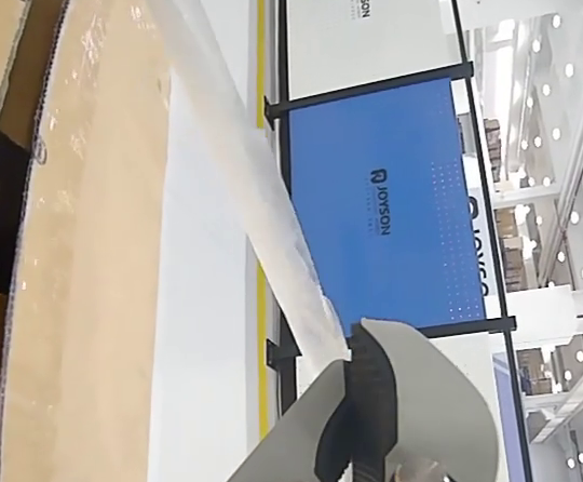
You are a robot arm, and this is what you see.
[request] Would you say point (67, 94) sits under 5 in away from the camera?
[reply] nope
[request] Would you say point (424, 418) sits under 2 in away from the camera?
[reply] nope
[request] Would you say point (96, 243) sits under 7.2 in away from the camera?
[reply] nope
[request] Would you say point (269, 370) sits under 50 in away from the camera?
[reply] nope
